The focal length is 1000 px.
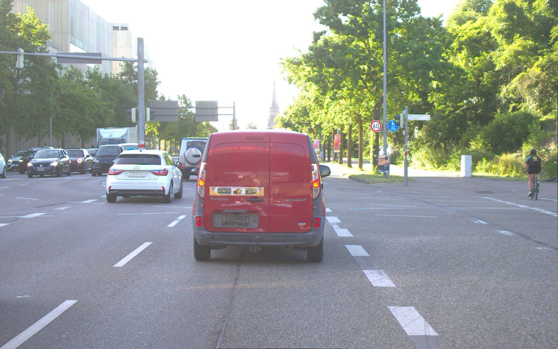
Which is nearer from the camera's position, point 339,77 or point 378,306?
point 378,306

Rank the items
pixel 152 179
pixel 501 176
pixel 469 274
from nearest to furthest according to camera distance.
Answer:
1. pixel 469 274
2. pixel 152 179
3. pixel 501 176

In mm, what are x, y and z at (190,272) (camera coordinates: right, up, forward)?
(-1034, -1213, 11937)

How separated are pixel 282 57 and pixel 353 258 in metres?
51.2

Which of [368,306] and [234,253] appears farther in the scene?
[234,253]

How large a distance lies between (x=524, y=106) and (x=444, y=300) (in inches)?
2352

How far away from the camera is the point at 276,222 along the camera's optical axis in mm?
12405

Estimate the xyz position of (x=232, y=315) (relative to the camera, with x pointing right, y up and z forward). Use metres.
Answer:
(-0.40, -1.30, 9.04)

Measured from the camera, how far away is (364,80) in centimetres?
5315

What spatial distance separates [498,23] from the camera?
69.1m

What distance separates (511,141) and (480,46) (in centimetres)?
1381

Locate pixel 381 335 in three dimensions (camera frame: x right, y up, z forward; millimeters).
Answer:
(860, -1347, 8215)

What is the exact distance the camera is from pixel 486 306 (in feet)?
32.0

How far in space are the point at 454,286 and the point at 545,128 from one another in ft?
142

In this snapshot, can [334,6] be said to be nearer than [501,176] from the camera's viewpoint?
No

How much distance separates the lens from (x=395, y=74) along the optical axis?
53.7m

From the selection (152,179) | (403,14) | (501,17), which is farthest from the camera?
(501,17)

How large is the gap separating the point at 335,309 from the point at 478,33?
2519 inches

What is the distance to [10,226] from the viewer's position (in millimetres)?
17727

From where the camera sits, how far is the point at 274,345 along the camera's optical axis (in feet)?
25.6

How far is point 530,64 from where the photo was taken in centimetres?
7171

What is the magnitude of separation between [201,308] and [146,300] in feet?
2.15

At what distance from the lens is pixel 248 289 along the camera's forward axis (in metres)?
10.7
